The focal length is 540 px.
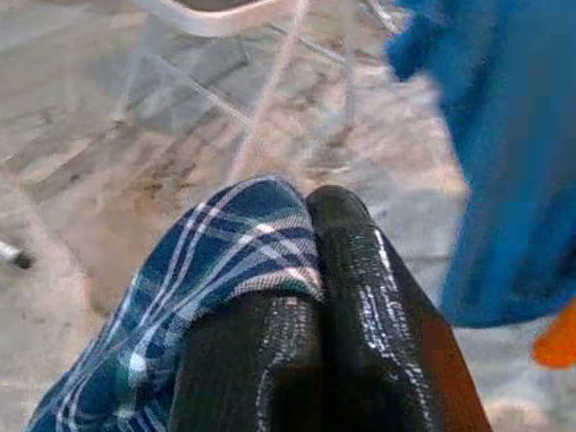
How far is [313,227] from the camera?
7.9cm

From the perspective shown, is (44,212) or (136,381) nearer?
(136,381)

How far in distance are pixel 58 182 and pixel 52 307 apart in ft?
1.047

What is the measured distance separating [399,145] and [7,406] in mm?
953

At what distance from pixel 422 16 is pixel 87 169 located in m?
0.868

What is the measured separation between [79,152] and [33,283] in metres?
0.362

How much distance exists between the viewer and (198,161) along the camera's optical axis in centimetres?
119.2

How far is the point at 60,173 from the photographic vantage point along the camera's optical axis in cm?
115.1

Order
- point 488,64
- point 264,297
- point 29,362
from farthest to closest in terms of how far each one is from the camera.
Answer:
point 29,362, point 488,64, point 264,297

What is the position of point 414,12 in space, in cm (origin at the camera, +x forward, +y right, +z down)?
(51.9, 12.2, -19.7)

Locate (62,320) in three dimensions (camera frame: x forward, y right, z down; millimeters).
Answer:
(914, -393, 182)

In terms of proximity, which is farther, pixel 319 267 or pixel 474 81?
pixel 474 81

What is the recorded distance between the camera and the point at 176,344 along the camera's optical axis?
0.227 feet

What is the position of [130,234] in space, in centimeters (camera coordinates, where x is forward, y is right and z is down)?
(104.4, -31.3, 3.7)

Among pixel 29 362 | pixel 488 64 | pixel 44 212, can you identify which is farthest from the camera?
pixel 44 212

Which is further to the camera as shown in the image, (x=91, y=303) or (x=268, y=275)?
(x=91, y=303)

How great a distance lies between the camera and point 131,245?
1.027m

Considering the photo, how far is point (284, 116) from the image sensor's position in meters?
1.320

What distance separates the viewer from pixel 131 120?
1.283 meters

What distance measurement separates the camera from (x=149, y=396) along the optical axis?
8.4 centimetres

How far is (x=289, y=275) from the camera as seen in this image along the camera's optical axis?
66 mm

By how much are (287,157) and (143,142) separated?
13.36 inches
